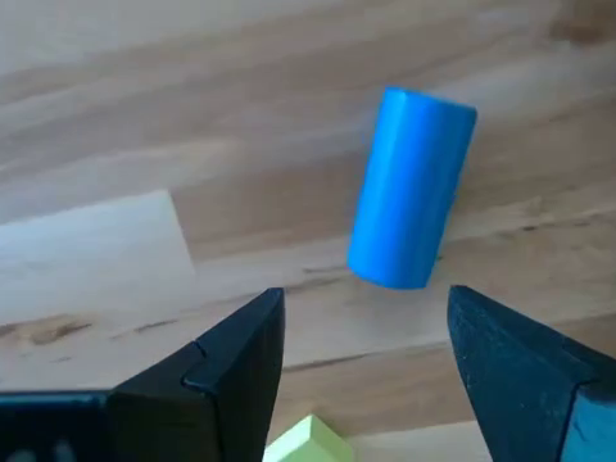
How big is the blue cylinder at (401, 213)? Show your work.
Actual span ≈ 6.2 cm
Endpoints: (382, 285), (432, 96)
Span in pixels = √((432 - 382)² + (285 - 96)²) = 196 px
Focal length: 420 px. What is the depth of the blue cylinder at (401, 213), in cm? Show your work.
Depth = focal length × actual span / span in pixels = 420 × 6.2 / 196 = 13.3 cm
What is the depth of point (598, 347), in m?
0.17
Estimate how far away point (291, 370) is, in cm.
18.4
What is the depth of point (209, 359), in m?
0.07
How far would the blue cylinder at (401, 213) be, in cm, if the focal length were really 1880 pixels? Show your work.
Depth = focal length × actual span / span in pixels = 1880 × 6.2 / 196 = 59.5 cm
